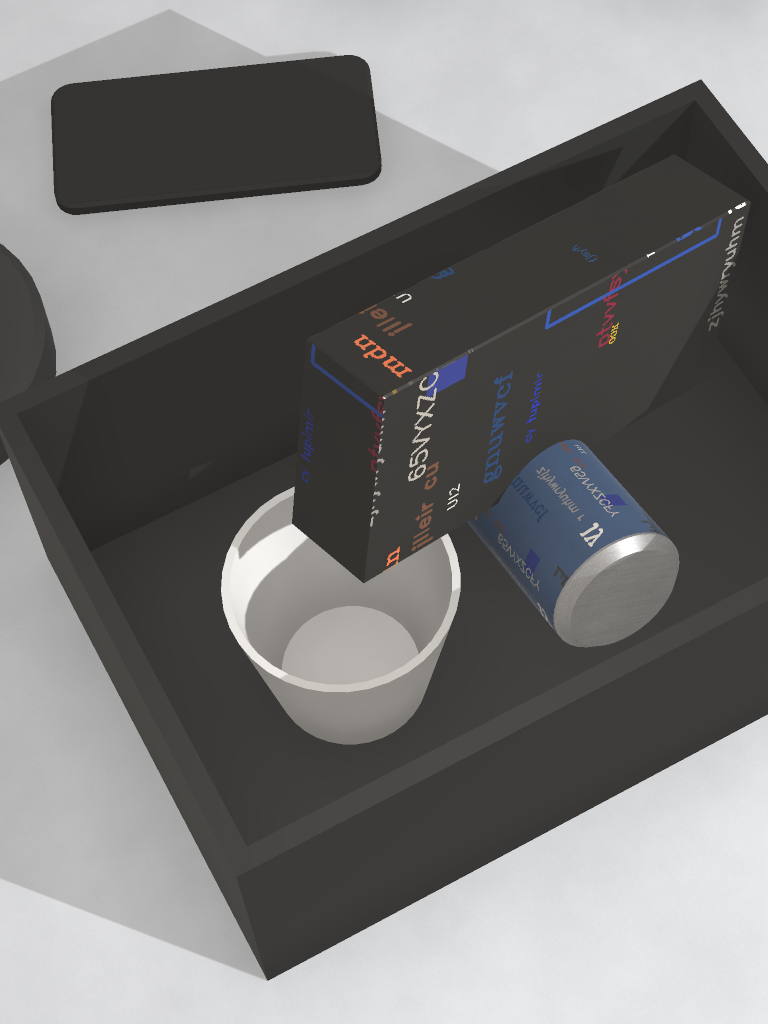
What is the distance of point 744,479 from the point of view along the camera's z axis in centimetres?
87.3

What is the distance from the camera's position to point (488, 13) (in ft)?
3.27

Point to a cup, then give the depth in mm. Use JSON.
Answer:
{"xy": [337, 626], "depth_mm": 844}

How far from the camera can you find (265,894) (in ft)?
2.32

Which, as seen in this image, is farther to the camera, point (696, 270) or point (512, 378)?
point (696, 270)

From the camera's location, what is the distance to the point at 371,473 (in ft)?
2.34

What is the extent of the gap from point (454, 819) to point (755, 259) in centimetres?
25.6

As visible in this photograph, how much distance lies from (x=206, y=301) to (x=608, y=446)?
18.7 cm

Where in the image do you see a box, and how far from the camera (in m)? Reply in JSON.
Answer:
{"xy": [510, 362], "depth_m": 0.731}

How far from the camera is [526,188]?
811 mm

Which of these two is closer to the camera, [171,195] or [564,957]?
[564,957]

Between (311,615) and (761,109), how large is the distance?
32.3 centimetres

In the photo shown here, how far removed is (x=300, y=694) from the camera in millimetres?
761

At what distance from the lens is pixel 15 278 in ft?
2.93

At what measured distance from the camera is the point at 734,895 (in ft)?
2.61

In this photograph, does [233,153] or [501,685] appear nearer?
[501,685]

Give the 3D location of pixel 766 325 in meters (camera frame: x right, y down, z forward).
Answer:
(0.153, -0.075, 0.853)

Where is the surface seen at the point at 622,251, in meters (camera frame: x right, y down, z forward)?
(0.085, -0.093, 0.757)

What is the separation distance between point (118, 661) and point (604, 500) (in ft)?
0.60
